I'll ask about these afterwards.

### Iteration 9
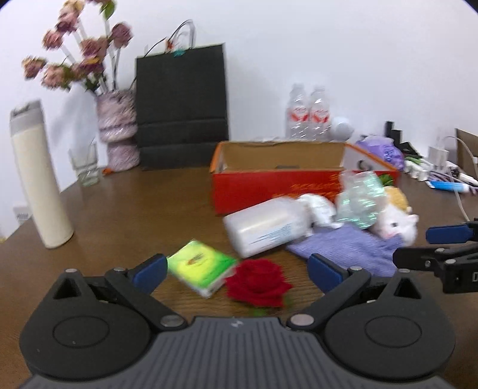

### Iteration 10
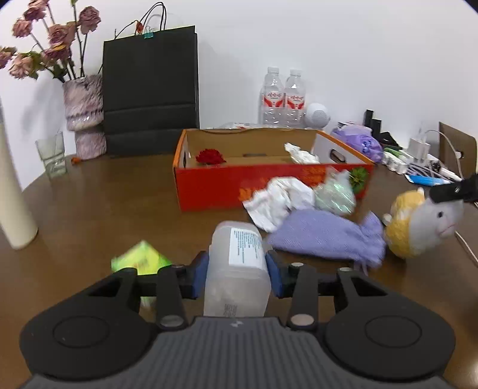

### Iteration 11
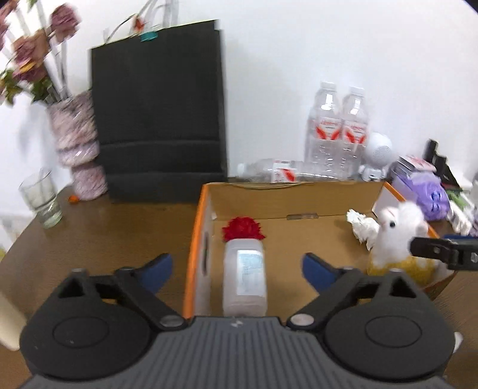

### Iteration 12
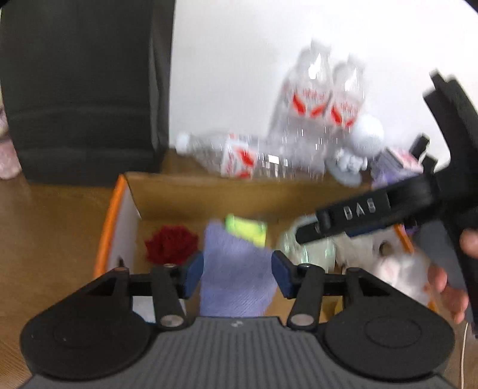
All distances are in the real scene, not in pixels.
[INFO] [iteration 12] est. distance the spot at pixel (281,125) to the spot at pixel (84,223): 0.324 m
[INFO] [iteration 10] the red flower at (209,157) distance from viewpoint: 0.440 m
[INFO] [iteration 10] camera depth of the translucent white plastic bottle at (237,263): 0.116 m
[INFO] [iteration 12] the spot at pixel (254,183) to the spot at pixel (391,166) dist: 0.334 m
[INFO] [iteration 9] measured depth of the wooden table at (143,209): 0.372 m
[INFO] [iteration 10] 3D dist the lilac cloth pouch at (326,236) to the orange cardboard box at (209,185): 0.164 m
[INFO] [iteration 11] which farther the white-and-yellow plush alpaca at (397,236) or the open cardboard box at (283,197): the open cardboard box
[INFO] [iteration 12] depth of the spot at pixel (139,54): 0.167 m
